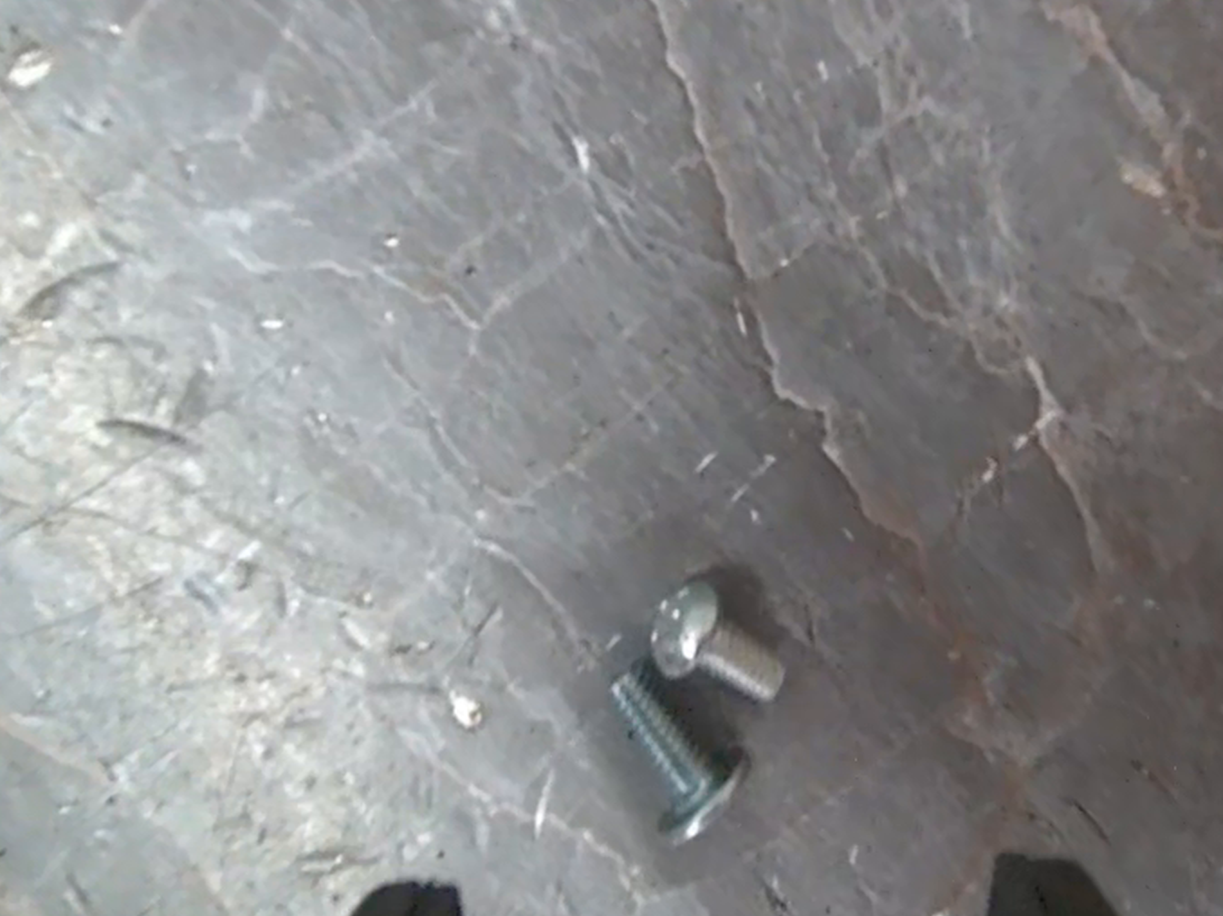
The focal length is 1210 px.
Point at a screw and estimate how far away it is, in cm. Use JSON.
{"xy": [698, 646], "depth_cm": 12.4}
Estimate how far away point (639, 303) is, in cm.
11.8
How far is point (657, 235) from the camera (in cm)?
11.7
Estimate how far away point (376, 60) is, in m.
0.112
